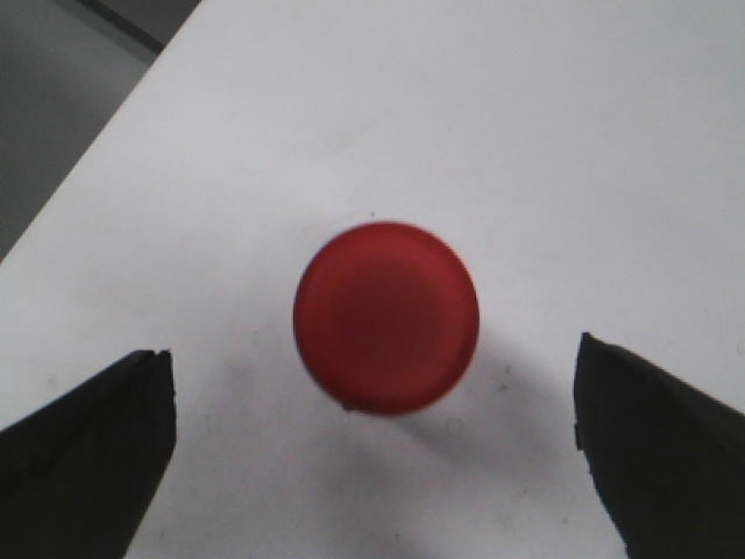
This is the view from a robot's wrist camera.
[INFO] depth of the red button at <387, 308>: 12 centimetres
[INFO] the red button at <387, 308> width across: 4 centimetres
